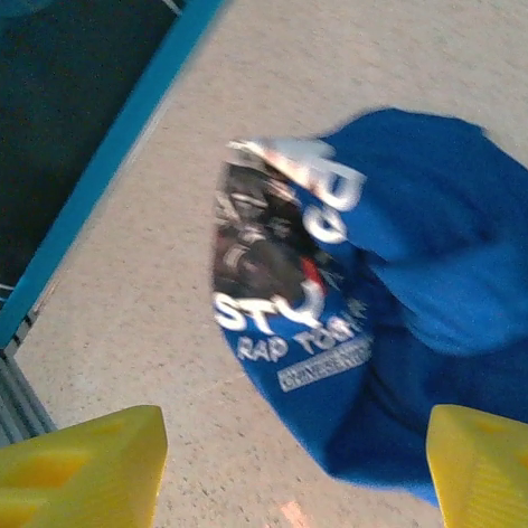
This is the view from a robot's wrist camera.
How far is it, along the gripper's heading, from the fingertips to the blue t-shirt at 298,294? Answer in a sentence. -> Counting only the direction the gripper points, the blue t-shirt at 298,294 is ahead of the jaw tips by 17.3 centimetres.
Relative to the gripper, how far over to the left or right is the blue t-shirt at 298,294? Answer in a sentence. -> The lateral offset of the blue t-shirt at 298,294 from the gripper fingertips is 0.3 centimetres right.
